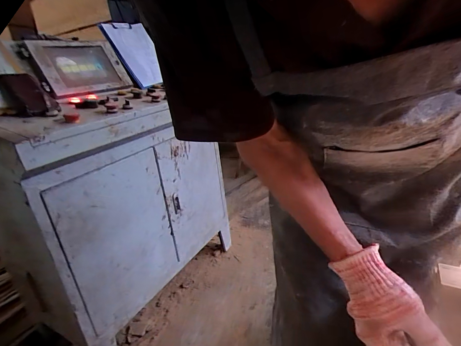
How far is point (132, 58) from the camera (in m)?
1.194
